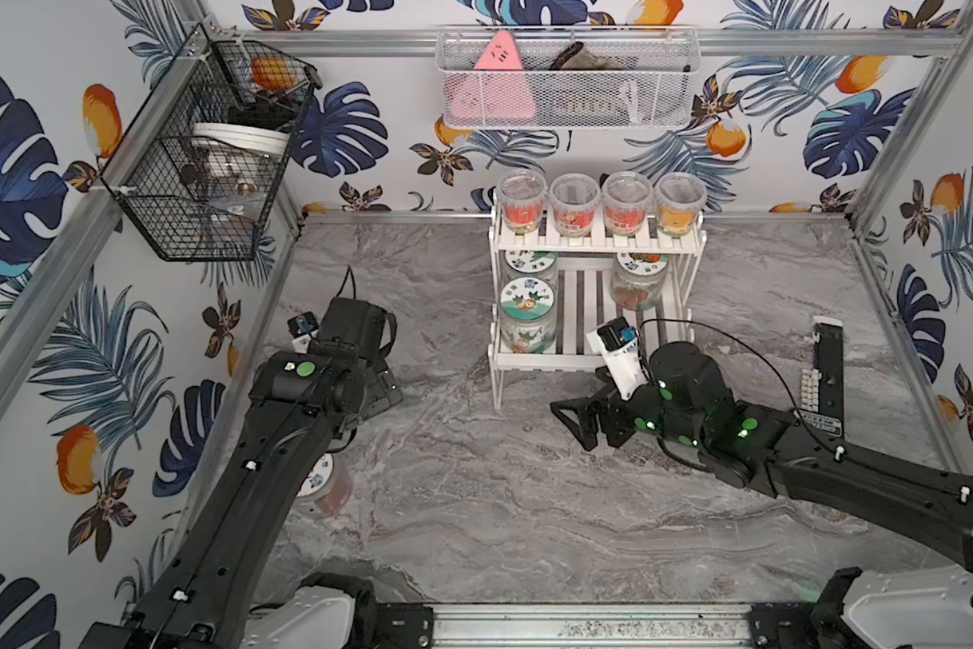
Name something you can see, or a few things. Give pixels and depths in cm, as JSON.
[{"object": "clear seed container", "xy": [521, 193], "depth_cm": 79.6}, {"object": "clear seed container", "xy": [574, 197], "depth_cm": 79.2}, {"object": "green lid seed jar", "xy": [518, 263], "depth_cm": 88.0}]
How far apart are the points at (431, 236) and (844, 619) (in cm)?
92.1
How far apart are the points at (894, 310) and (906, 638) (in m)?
0.70
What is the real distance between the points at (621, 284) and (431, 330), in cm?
36.7
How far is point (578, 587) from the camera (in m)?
0.81
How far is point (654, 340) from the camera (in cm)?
89.8
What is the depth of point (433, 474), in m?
0.90
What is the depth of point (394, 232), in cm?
121.6
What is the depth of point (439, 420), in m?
0.95
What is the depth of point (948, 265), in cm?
100.8
